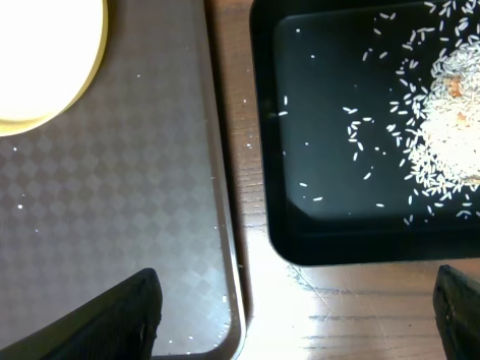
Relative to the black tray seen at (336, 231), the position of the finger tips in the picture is lower.
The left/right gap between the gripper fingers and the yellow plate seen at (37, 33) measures 200 millimetres to the left.
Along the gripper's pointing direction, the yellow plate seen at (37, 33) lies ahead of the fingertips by 206 millimetres.
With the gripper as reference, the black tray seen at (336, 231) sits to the right.
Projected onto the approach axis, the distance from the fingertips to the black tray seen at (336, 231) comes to 147 millimetres.
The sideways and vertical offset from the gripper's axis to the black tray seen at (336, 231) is 35 millimetres to the right and 77 millimetres down.
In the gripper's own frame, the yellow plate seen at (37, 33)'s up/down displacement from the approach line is 66 millimetres up.
